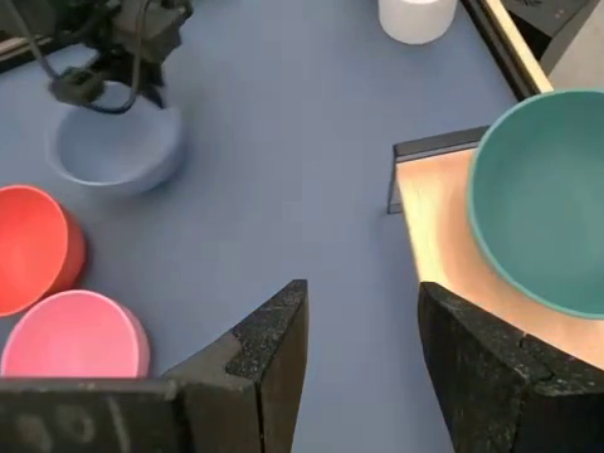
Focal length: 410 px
What is the Euclidean distance between the blue bowl at column 121, row 149 and the green bowl at column 585, row 200?
Just about 53.5 cm.
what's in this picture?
a robot gripper reaches over a blue-grey tabletop with several colorful bowls around it.
Looking at this photo, what's the depth of the blue bowl at column 121, row 149?
56.2 cm from the camera.
Which one is closer up, the green bowl at column 585, row 200 or the spot at pixel column 29, row 296?
Closer: the green bowl at column 585, row 200
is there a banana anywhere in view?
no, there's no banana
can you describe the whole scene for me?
dark gripper fingers come in from the bottom over a blue-grey surface. on the left are a red bowl, a pink bowl and a light bluish-grey one near some dark hardware with a cable. on the right a teal bowl sits on a light wood-colored surface, and part of a white container shows at the top.
